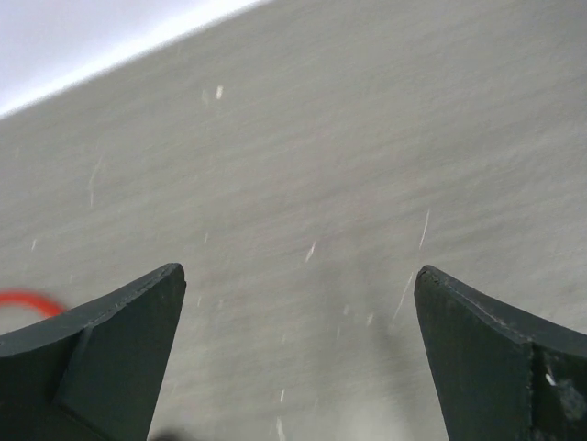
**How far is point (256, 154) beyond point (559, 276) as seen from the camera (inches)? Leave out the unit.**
4.6

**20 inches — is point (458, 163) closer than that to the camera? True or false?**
True.

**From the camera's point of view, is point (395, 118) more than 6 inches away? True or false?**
True.

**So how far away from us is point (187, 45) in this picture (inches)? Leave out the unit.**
18.2

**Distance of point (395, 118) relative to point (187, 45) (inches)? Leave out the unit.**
10.6

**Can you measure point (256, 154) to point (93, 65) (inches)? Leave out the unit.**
11.4

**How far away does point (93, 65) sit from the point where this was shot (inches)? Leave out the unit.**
20.0

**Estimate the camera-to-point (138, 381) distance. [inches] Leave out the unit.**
4.3

